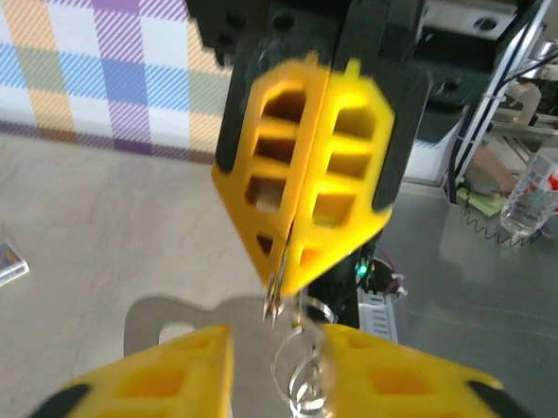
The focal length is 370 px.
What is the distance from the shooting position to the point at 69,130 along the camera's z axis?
83.1 centimetres

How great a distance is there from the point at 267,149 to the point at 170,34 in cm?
68.7

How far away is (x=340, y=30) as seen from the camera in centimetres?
9.9

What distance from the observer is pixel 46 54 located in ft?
2.386

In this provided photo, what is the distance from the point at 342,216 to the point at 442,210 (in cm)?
69.7

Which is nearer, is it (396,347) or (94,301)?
(396,347)

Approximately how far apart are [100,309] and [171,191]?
265 mm

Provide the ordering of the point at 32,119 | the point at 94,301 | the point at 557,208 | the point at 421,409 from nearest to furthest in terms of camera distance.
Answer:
the point at 421,409 < the point at 94,301 < the point at 557,208 < the point at 32,119

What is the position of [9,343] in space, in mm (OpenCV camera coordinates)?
(-309, 155, 419)

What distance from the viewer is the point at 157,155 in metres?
0.846

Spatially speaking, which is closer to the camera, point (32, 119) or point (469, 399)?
point (469, 399)

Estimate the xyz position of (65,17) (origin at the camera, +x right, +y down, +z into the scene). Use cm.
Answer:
(-40.2, -36.1, 68.1)

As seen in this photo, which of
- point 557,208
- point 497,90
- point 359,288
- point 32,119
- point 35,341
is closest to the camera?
point 35,341

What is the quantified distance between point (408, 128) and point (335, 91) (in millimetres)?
21

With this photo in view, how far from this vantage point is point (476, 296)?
0.565m

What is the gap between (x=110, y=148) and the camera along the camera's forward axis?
33.43 inches

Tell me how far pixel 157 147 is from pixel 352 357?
0.832 metres

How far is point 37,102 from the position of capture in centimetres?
79.4

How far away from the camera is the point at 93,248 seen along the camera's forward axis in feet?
1.795

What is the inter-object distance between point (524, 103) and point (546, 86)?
0.315 feet

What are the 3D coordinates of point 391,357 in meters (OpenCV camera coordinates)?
(0.022, 0.029, 0.074)

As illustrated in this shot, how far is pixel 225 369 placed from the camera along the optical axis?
85mm

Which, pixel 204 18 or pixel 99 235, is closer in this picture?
pixel 204 18
